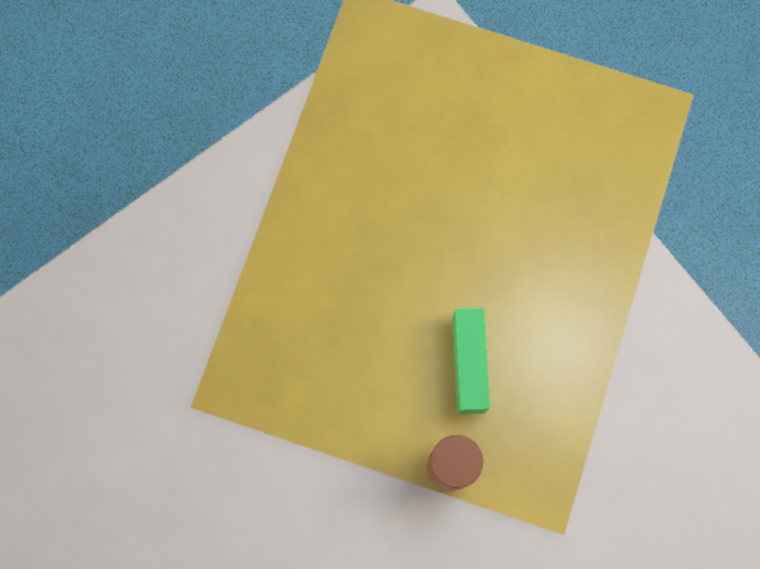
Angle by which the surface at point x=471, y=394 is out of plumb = 90 degrees
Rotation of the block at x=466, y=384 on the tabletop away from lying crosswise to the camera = 88 degrees
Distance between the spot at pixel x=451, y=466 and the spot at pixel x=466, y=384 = 8.2 centimeters
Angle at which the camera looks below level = 78 degrees
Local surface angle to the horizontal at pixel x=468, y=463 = 0 degrees
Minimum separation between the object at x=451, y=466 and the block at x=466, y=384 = 2.3 centimeters
